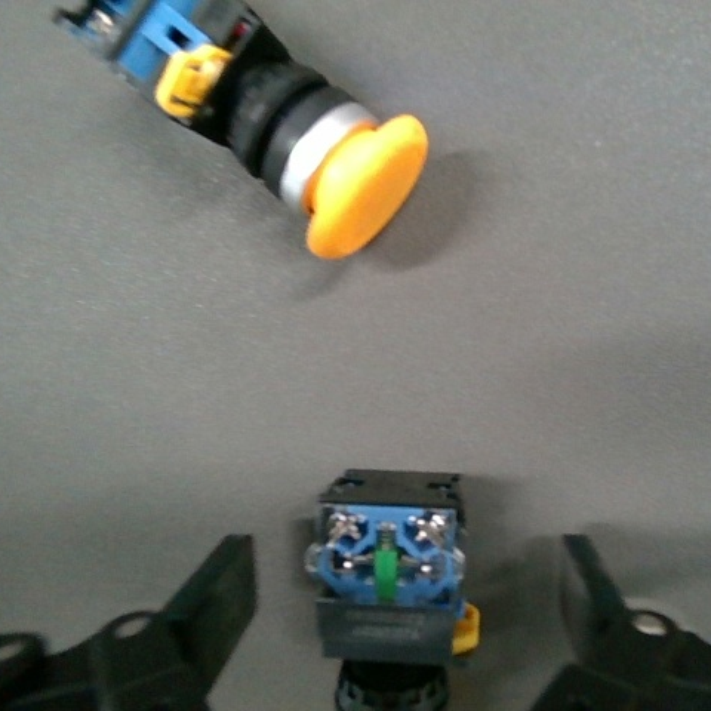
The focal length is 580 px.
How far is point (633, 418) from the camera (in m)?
0.150
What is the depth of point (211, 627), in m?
0.123
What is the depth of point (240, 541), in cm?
14.6
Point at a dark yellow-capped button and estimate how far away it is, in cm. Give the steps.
Pixel: (362, 184)
Edges: (309, 249), (414, 119)
Apparent span = √((414 − 309)² + (249 − 119)²) = 167 px
Real span ≈ 3.6 cm
Distance = focal length × real span ÷ apparent span = 580 × 3.6 ÷ 167 = 12.5 cm
